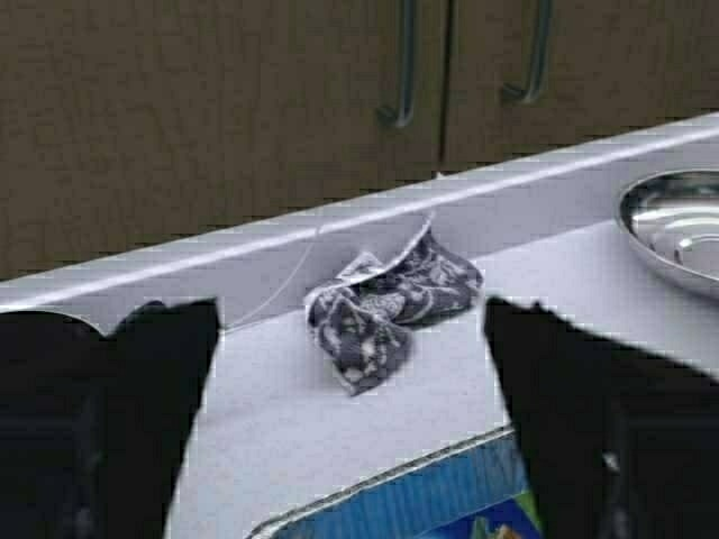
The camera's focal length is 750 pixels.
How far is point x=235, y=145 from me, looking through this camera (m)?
0.361
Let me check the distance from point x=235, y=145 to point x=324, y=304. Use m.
0.360
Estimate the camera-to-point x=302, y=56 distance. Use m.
0.351
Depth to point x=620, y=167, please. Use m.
0.950
